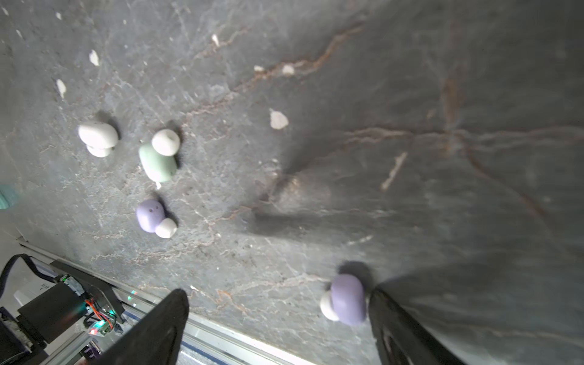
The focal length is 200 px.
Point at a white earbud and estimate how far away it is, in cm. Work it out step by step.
Pixel: (98, 135)
Opposite edges: (87, 144), (113, 127)
Size in the image = sqrt((113 - 87)^2 + (144 - 127)^2) = 31 px
Actual size: about 1.8 cm
Distance from the camera = focal length * actual size / size in the image = 200 * 1.8 / 31 = 11.6 cm
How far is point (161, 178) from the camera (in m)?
0.11
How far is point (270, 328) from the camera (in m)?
0.15
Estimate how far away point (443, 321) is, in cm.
8.5
